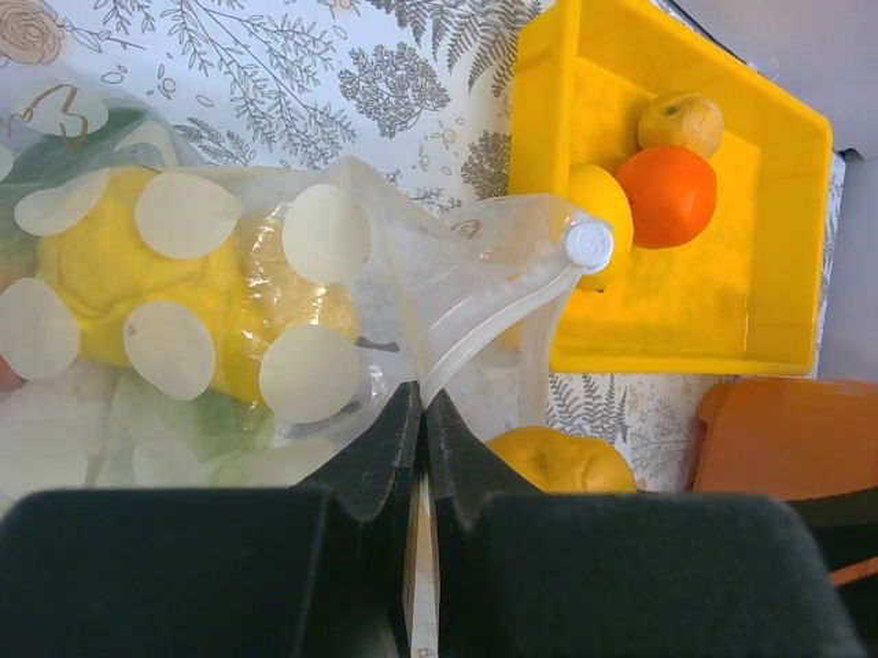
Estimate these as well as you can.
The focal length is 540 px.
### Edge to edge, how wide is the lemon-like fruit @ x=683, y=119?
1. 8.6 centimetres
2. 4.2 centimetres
2

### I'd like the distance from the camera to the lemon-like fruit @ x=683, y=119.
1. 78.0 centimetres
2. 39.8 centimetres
2

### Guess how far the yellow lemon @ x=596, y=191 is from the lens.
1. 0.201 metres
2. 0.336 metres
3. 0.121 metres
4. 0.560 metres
2

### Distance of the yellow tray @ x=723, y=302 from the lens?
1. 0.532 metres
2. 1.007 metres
1

